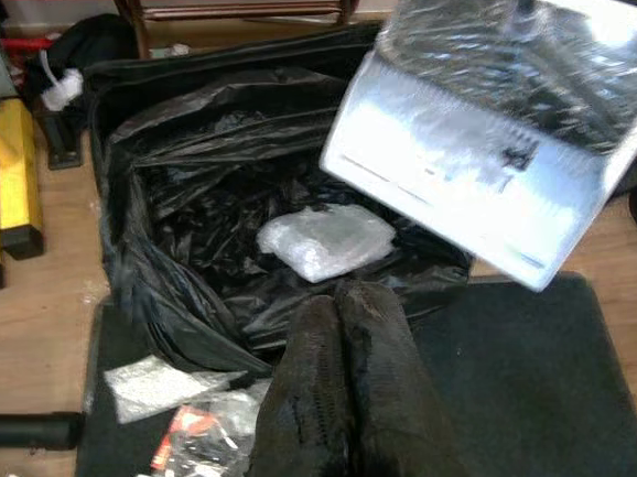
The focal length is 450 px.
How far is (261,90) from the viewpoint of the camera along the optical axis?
2.059ft

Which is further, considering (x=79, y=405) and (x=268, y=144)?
(x=79, y=405)

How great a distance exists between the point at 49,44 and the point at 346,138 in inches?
30.18

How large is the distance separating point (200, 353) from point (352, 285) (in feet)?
1.725

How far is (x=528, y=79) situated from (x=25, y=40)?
981mm

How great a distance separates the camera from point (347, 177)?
0.555 metres

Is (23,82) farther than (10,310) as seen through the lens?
Yes

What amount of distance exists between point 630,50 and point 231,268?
57.9cm

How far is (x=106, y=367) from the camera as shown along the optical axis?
745mm

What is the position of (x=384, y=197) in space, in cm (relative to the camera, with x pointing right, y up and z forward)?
(7.9, 4.9, 54.4)

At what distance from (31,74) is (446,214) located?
0.878 m

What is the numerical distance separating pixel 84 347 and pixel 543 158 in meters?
0.745

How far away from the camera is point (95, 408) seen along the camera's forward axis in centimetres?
71.8

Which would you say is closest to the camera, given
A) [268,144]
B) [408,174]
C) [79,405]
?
[408,174]

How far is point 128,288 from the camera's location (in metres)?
0.556

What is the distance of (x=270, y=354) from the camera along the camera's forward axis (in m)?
0.610

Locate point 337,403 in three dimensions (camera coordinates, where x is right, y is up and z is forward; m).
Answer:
(0.003, -0.024, 0.065)

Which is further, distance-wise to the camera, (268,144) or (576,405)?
(576,405)

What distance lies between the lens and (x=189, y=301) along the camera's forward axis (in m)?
0.563

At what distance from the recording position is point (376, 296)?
0.086 m

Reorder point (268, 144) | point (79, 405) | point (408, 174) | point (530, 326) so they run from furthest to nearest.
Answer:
point (530, 326) > point (79, 405) > point (268, 144) > point (408, 174)

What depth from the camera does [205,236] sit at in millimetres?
723

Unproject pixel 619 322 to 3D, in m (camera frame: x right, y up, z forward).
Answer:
(0.591, -0.164, 0.884)
